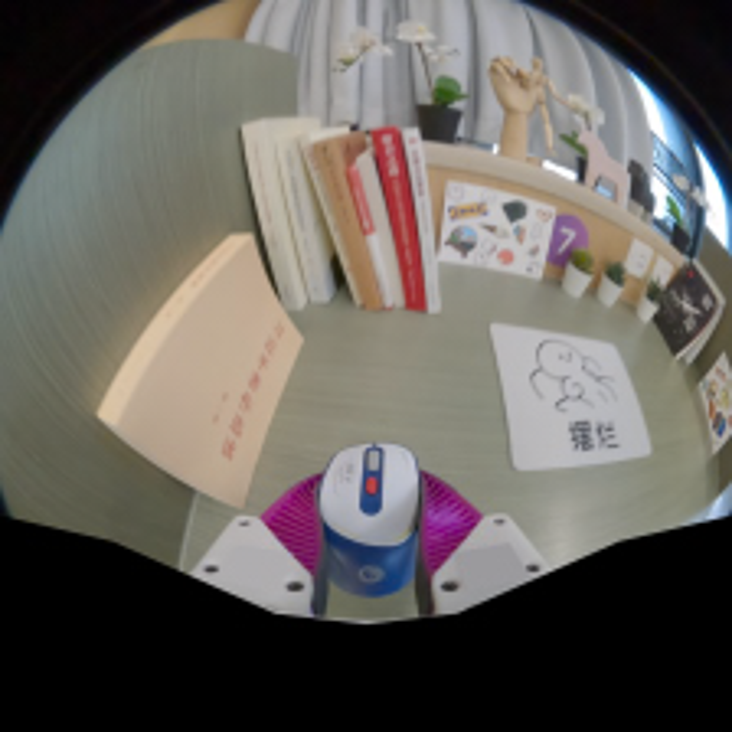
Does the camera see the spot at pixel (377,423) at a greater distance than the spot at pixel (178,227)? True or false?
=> true
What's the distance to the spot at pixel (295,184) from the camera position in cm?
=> approx. 26.4 centimetres
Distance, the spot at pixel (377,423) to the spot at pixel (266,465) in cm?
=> approx. 11.5 centimetres
